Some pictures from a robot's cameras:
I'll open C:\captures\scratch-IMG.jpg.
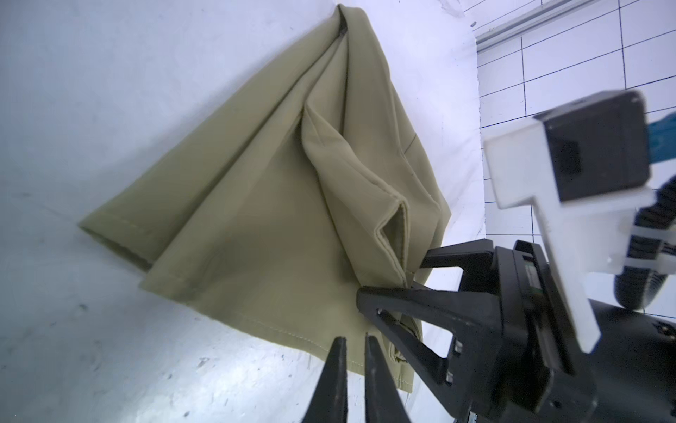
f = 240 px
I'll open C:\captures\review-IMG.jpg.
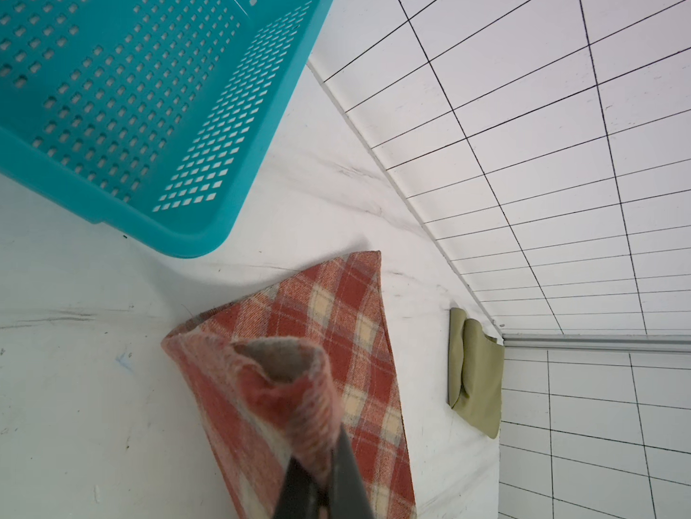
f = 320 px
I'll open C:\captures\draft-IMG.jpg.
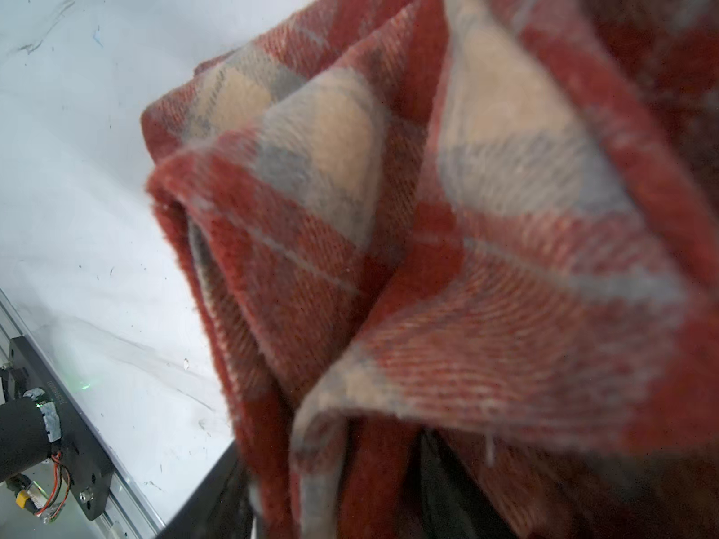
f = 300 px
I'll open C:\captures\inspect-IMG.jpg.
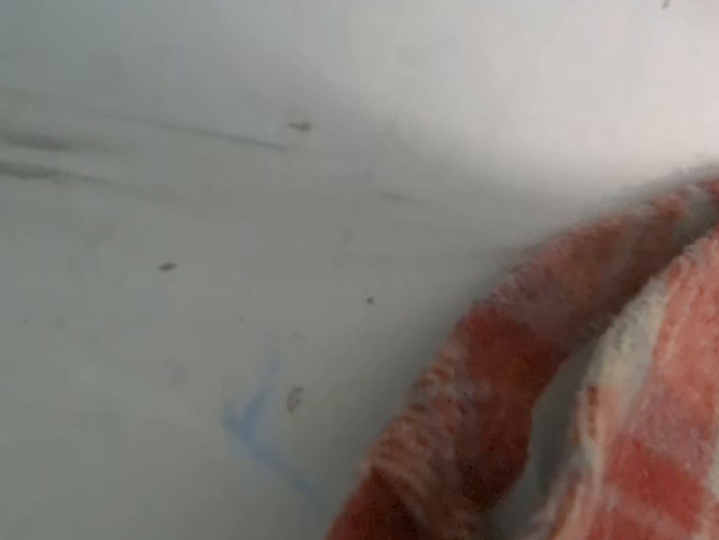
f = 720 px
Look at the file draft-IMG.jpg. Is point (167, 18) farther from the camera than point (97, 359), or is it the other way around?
point (97, 359)

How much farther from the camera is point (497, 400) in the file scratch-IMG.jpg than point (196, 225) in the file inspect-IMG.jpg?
2.2 centimeters

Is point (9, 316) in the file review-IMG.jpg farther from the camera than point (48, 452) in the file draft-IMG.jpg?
no

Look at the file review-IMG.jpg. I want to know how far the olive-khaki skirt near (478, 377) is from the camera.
72.6 centimeters

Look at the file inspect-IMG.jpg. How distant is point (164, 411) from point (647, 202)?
9.0 centimeters

